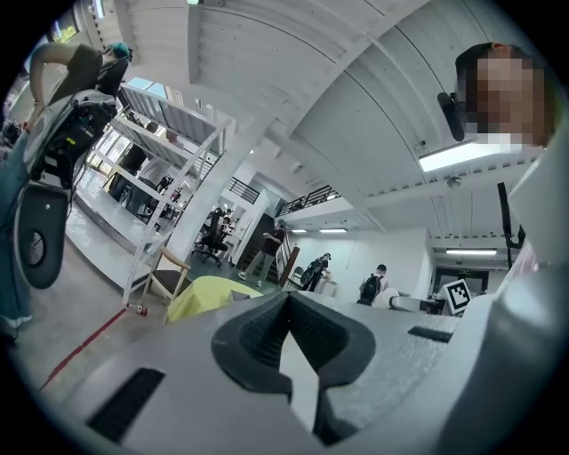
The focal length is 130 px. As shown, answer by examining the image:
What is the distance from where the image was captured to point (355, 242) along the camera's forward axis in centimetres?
391.2

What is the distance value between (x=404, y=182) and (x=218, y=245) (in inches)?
146.23

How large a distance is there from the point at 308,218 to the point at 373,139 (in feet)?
10.815

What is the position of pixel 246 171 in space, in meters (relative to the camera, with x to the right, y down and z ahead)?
(-2.311, -3.191, 7.165)

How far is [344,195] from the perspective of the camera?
2.491m

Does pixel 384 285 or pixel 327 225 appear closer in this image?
pixel 384 285

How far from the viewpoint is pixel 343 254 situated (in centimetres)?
407.0

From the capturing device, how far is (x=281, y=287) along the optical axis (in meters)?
3.804

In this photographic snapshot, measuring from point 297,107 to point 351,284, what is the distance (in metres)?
4.126

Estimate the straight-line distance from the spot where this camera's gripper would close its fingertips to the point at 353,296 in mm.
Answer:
3916

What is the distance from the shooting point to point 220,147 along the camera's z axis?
4.683ft

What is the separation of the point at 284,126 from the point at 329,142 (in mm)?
767

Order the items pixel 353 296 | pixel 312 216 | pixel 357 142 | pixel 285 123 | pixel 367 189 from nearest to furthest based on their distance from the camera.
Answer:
pixel 357 142
pixel 285 123
pixel 367 189
pixel 353 296
pixel 312 216

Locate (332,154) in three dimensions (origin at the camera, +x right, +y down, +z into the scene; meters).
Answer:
(0.781, -1.240, 2.057)

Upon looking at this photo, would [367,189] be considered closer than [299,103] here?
No

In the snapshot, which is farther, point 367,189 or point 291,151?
point 367,189

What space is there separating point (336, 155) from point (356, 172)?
0.487 m

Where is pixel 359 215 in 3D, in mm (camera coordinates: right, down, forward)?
(1951, -302, 3346)

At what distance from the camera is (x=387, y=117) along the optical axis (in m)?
1.098

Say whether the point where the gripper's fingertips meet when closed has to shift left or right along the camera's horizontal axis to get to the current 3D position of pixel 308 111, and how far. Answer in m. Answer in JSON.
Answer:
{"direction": "right", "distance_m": 0.297}

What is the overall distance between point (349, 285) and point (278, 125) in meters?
4.069

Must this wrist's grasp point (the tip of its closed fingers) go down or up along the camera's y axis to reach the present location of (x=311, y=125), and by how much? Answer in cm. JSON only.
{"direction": "up", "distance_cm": 158.0}

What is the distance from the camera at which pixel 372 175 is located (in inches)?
79.99

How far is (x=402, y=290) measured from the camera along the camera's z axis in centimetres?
220.4

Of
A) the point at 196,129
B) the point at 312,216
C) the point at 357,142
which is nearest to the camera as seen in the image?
the point at 196,129

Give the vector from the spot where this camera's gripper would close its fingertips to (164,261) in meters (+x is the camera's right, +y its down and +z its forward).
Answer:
(-1.385, 0.343, 1.065)

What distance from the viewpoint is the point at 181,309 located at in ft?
1.608
